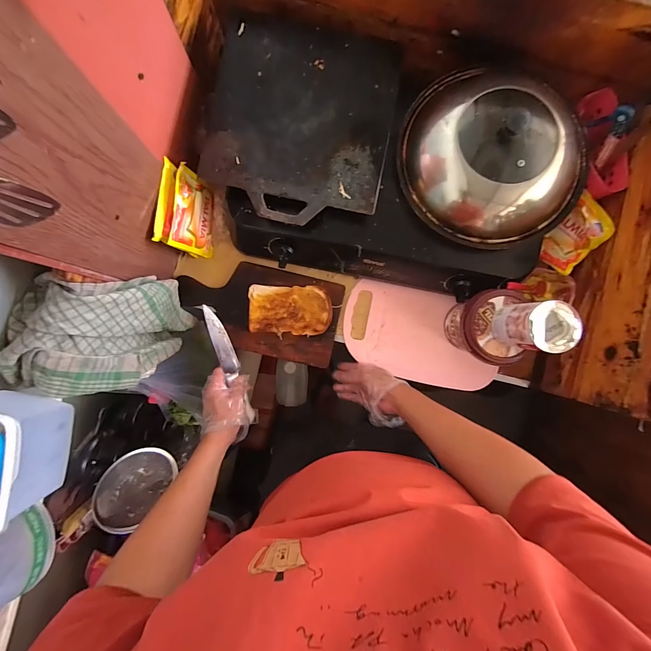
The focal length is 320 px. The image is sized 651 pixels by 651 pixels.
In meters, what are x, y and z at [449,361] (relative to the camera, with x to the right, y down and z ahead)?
(0.271, 0.076, 0.689)

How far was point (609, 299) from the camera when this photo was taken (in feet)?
1.74

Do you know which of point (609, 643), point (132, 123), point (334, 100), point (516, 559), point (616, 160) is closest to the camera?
point (609, 643)

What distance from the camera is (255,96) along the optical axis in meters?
0.51

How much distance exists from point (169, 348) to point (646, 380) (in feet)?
2.50

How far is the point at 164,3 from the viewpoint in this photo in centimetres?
42.7

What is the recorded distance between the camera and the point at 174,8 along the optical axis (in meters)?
0.46

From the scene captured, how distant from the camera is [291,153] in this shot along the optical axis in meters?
0.51

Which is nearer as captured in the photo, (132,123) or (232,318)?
(132,123)

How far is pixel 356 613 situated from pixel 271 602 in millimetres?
55

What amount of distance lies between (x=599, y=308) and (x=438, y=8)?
566mm

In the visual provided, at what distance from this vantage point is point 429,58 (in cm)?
55.5

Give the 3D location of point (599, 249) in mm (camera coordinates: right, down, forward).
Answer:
(506, -141, 573)

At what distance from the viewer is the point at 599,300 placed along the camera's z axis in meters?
0.55

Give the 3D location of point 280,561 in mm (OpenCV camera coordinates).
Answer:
(-33, 173, 239)

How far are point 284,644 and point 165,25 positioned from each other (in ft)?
2.28

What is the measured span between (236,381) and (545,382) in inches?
24.03

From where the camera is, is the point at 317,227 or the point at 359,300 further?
the point at 359,300

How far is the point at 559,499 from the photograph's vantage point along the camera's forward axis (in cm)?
30.6

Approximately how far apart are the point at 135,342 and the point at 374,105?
0.57 m

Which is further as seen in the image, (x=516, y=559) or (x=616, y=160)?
(x=616, y=160)

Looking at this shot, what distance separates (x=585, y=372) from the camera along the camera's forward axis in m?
0.54

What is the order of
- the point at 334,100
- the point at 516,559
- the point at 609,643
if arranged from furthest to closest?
the point at 334,100
the point at 516,559
the point at 609,643
